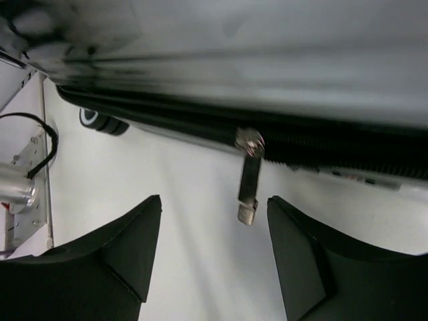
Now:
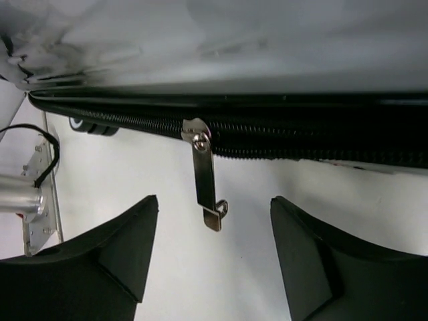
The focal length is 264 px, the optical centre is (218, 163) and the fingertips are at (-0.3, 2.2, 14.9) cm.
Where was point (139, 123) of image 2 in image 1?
[189, 127]
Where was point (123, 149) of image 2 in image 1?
[125, 150]
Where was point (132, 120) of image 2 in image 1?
[181, 123]
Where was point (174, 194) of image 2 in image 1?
[173, 196]
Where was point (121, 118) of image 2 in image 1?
[169, 121]
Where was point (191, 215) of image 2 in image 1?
[189, 216]
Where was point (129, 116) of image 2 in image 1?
[179, 120]
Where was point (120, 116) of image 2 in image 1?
[168, 119]
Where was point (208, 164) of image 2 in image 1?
[257, 167]
